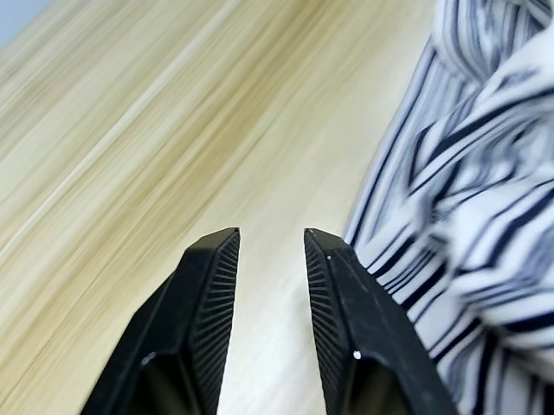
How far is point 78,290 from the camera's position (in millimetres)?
167

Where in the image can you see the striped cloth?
(467, 216)

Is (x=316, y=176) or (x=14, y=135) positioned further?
(x=14, y=135)

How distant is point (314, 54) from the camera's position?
193 mm

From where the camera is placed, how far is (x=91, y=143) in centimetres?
23.1

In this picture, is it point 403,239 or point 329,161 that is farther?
point 329,161

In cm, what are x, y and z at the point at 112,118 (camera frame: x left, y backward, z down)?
(15.0, -23.8, -9.5)

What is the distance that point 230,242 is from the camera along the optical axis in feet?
0.278

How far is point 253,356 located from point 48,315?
142 millimetres

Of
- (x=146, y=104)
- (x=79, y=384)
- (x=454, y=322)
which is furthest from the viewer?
(x=146, y=104)

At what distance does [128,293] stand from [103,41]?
0.332 meters

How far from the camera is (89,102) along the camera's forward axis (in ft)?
0.862

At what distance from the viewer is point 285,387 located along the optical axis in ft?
0.367

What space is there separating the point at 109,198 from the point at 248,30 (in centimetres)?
18.4

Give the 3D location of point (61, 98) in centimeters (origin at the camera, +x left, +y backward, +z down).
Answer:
(24.1, -28.8, -13.7)

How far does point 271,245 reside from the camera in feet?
0.461

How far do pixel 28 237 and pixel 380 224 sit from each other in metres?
0.258

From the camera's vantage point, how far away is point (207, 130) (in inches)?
7.63
